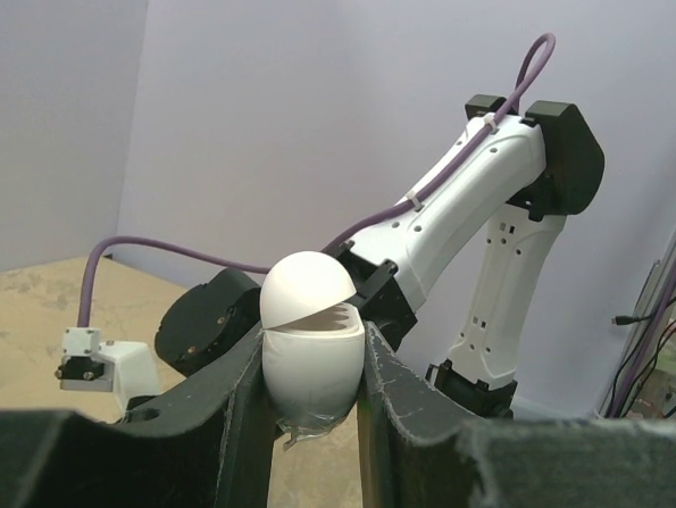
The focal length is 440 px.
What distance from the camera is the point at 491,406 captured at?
474mm

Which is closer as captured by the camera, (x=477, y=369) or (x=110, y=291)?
(x=477, y=369)

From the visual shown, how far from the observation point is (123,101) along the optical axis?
892 mm

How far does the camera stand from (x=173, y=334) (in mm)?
254

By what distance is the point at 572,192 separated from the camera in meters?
0.390

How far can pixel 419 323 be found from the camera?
2.710ft

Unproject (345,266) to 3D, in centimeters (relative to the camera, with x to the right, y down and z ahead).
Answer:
(0.6, 1.0, 33.8)

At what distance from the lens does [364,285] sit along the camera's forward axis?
30.7cm

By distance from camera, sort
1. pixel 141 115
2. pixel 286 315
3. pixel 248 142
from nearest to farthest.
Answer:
pixel 286 315 < pixel 248 142 < pixel 141 115

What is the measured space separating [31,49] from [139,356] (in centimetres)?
63.5

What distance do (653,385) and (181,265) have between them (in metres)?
0.916

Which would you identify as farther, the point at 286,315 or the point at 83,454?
the point at 286,315

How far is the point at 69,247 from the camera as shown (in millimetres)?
878

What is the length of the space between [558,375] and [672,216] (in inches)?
12.42

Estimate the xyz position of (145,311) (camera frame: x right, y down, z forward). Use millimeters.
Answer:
(-328, 99, 755)

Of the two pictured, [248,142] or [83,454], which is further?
[248,142]

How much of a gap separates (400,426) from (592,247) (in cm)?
77.2

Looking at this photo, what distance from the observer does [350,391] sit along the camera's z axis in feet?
0.389

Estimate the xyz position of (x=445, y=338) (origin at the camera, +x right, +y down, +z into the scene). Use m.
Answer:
(0.200, 0.156, 0.816)

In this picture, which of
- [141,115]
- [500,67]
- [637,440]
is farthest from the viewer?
[141,115]

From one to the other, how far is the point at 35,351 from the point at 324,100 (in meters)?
0.597

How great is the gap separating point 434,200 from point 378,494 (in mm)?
300

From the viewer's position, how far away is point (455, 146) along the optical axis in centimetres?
37.4
